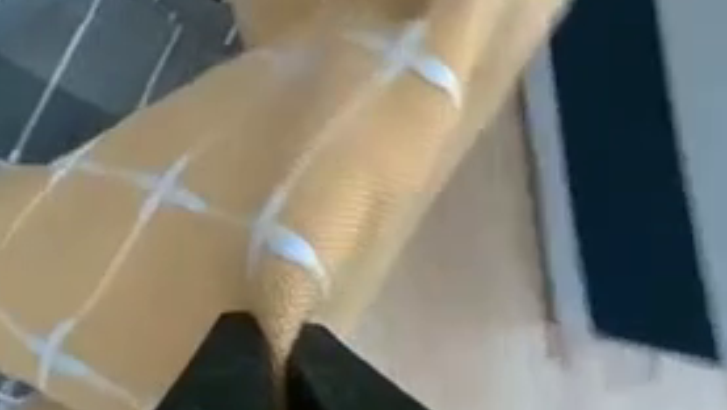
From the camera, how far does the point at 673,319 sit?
0.37m

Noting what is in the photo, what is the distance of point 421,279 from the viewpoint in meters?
0.39

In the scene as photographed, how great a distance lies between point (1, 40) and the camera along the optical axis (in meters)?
0.28

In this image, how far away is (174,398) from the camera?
7.8 centimetres

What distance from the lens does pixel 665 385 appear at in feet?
1.59

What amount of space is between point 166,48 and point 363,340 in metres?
0.15

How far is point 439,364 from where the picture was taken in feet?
1.29

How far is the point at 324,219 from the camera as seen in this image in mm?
108

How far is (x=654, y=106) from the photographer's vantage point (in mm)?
355

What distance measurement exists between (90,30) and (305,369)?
9.21 inches

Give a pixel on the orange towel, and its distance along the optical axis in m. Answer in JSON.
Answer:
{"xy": [284, 266], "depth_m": 0.105}

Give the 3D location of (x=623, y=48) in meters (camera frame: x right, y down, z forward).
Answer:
(0.100, -0.062, 0.364)

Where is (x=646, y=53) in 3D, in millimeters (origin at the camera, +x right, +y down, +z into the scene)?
(106, -58, 354)
